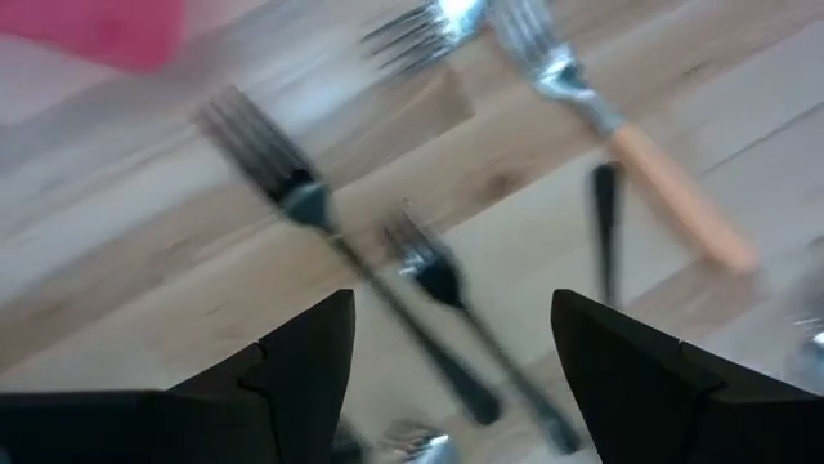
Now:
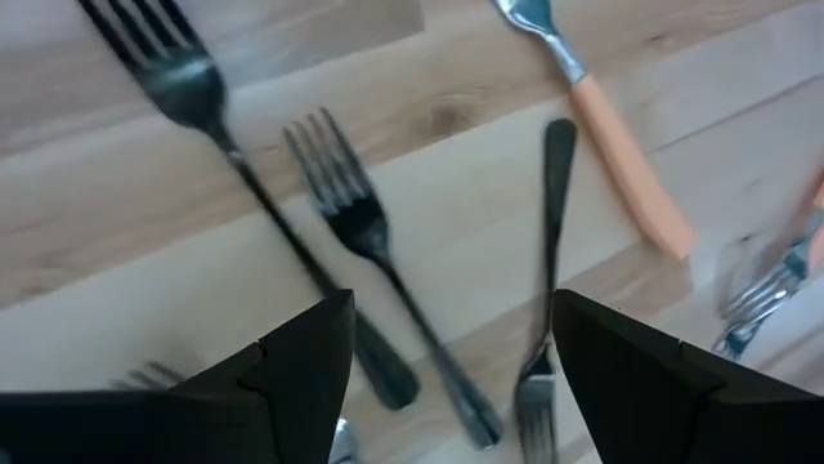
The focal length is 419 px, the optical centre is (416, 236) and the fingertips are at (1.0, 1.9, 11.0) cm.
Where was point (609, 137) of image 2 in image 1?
[650, 171]
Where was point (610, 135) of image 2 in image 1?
[651, 169]
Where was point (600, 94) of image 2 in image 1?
[640, 132]
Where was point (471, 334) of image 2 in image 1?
[547, 356]
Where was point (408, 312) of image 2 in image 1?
[486, 344]
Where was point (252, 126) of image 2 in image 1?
[351, 216]
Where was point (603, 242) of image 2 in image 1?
[662, 265]
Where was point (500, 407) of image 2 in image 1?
[574, 419]
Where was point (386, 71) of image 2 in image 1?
[447, 154]
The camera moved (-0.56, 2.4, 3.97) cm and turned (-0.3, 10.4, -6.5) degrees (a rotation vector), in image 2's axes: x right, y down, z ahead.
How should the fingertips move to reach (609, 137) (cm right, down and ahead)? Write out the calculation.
Match in image 1: (650, 171)
Lens distortion: small
Without the rotation = (650, 171) rotated by (0.3, -10.4, 6.5) degrees = (564, 195)
Shift in y = 195 - 137 = 58 px
Pixels from centre = 195 - 236 = -41 px
Depth = (focal length * move down - pixels from centre * move ahead) / shift = (419 * 2.4 - (-41) * 3.97) / 58 = (1005.6 - (-162.77)) / 58 = 1168.37 / 58 = 20.1 cm
Right of the camera = (x - centre x) * depth / focal length = (609 - 416) * 20.1 / 419 = 9.3 cm
Down from the camera = (y - centre y) * depth / focal length = (137 - 236) * 20.1 / 419 = -4.7 cm
From the fingertips = (right, down, depth) - fingertips = (9.3, -4.7, 20.1) - (1.0, 1.9, 11.0) = (8.3, -6.6, 9.1) cm
Would the fingertips close on that exact spot? no
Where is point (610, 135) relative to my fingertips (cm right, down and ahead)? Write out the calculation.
Match in image 1: (651, 169)
Lens distortion: small
Without the rotation = (651, 169) rotated by (0.3, -10.4, 6.5) degrees = (565, 193)
Shift in y = 193 - 135 = 58 px
Pixels from centre = 193 - 236 = -43 px
Depth = (focal length * move down - pixels from centre * move ahead) / shift = (419 * 2.4 - (-43) * 3.97) / 58 = (1005.6 - (-170.71)) / 58 = 1176.31 / 58 = 20.3 cm
Right of the camera = (x - centre x) * depth / focal length = (610 - 416) * 20.3 / 419 = 9.4 cm
Down from the camera = (y - centre y) * depth / focal length = (135 - 236) * 20.3 / 419 = -4.9 cm
From the fingertips = (right, down, depth) - fingertips = (9.4, -4.9, 20.3) - (1.0, 1.9, 11.0) = (8.4, -6.8, 9.3) cm
Would the fingertips close on that exact spot? no
